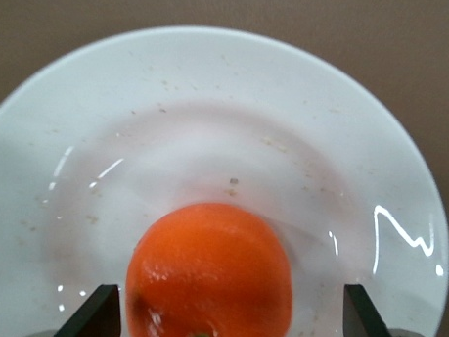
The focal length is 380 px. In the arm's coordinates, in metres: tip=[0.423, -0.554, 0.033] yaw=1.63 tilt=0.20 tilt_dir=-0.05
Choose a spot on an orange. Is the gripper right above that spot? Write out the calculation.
Orange: at (209, 287)
Spot straight below the gripper: (232, 292)
Gap right in the image ≈ -0.007 m
Gap up in the image ≈ 0.013 m
Image right, in the arm's axes = (cos(yaw), sin(yaw)) = (cos(1.63), sin(1.63)) = (-0.059, 0.998)
Image up, in the arm's axes = (-sin(yaw), cos(yaw)) = (-0.998, -0.059)
Move = gap right · image right + gap up · image up = -0.007 · (-0.059, 0.998) + 0.013 · (-0.998, -0.059) = (-0.013, -0.008) m
Goal = tip + move = (0.423, -0.554) + (-0.013, -0.008) = (0.410, -0.562) m
Distance to move = √((-0.013)² + (-0.008)²) = 0.015 m
Lined up (within 0.02 m)? 0.015 < 0.02, so yes
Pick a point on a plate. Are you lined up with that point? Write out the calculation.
Plate: at (29, 165)
Spot straight below the gripper: (232, 292)
Gap right in the image ≈ -0.092 m
Gap up in the image ≈ 0.053 m
Image right, in the arm's axes = (cos(yaw), sin(yaw)) = (cos(1.63), sin(1.63)) = (-0.059, 0.998)
Image up, in the arm's axes = (-sin(yaw), cos(yaw)) = (-0.998, -0.059)
Move = gap right · image right + gap up · image up = -0.092 · (-0.059, 0.998) + 0.053 · (-0.998, -0.059) = (-0.047, -0.095) m
Goal = tip + move = (0.423, -0.554) + (-0.047, -0.095) = (0.376, -0.649) m
Distance to move = √((-0.047)² + (-0.095)²) = 0.106 m
Lined up (within 0.02 m)? 0.106 ≥ 0.02, so no
